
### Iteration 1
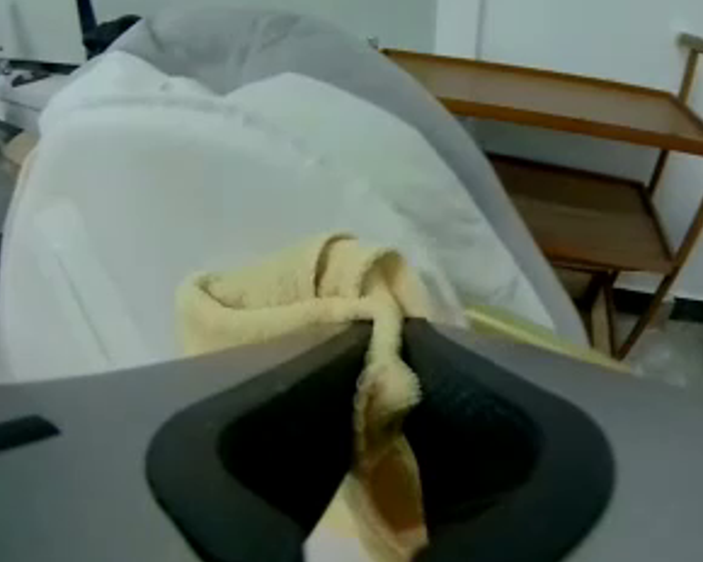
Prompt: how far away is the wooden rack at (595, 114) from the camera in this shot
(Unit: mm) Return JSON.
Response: {"value_mm": 409}


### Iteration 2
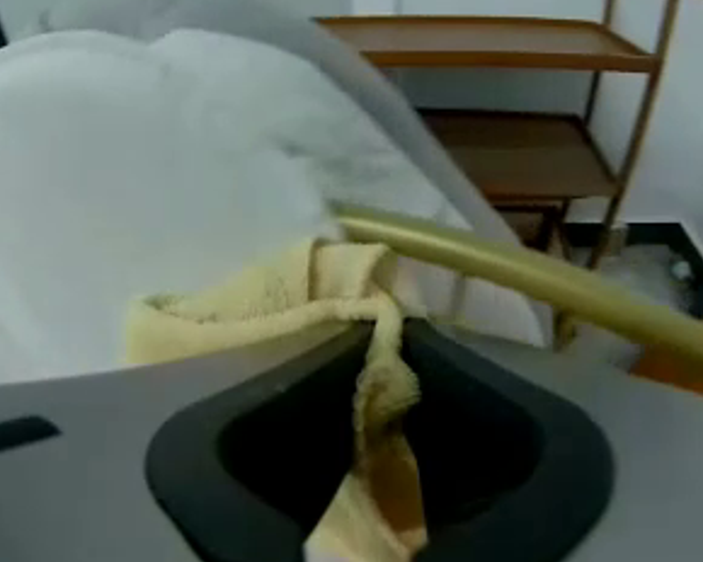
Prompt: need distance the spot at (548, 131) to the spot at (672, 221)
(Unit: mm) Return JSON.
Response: {"value_mm": 667}

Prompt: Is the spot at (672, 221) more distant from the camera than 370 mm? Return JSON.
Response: {"value": true}

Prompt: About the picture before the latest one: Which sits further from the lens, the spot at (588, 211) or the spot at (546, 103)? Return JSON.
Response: {"value": "spot at (588, 211)"}

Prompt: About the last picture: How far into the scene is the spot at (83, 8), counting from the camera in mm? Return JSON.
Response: {"value_mm": 917}


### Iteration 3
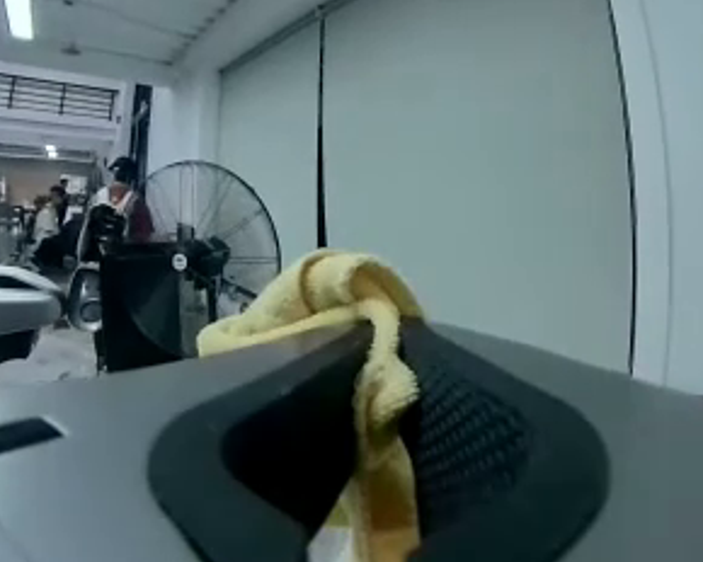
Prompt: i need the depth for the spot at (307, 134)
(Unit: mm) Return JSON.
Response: {"value_mm": 2314}

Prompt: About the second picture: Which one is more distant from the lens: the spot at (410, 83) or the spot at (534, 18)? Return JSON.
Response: {"value": "spot at (410, 83)"}

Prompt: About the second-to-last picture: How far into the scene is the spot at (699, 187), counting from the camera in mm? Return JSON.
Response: {"value_mm": 780}

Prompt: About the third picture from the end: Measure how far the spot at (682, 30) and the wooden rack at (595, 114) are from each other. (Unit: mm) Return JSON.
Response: {"value_mm": 397}

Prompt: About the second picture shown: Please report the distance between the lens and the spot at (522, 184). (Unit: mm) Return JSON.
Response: {"value_mm": 574}

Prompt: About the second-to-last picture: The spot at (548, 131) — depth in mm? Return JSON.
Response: {"value_mm": 659}

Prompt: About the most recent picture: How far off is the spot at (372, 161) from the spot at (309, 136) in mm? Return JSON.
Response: {"value_mm": 630}

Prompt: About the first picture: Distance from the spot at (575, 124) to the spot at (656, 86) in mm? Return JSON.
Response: {"value_mm": 403}

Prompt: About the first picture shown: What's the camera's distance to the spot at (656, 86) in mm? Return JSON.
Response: {"value_mm": 533}

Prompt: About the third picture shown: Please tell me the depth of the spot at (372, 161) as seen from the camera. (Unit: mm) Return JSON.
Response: {"value_mm": 1912}

